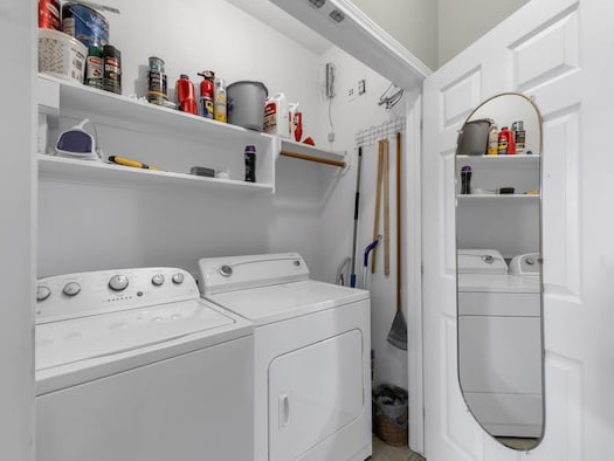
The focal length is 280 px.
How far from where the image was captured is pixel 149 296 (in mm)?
1385

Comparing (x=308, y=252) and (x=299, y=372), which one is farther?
(x=308, y=252)

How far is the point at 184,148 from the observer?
180 centimetres

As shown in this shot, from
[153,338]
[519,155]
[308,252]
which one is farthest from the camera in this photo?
[308,252]

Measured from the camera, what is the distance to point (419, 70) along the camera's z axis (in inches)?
59.7

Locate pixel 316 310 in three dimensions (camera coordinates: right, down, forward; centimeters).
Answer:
(5, 39, 140)

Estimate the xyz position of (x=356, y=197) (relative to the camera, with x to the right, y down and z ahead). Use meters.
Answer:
(0.39, -0.27, 2.23)

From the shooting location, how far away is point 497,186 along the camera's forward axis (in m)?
1.25

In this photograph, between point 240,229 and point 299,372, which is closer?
point 299,372

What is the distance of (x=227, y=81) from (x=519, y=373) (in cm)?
235

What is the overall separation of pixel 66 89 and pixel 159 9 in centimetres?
90

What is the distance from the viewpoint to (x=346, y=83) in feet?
7.75

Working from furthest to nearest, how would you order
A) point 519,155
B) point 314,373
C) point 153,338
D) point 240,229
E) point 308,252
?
point 308,252 → point 240,229 → point 314,373 → point 519,155 → point 153,338

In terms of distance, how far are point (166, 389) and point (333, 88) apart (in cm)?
243

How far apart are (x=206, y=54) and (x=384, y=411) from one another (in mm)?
2647

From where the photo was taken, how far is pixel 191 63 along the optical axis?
1.83 m

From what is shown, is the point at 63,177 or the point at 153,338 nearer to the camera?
the point at 153,338

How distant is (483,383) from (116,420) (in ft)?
4.76

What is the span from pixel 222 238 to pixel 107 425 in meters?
1.26

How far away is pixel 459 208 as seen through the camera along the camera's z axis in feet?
4.46

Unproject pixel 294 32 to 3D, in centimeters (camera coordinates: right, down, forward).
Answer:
(-11, -163, 227)

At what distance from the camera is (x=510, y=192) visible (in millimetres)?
1198

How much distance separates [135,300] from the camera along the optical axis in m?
1.34
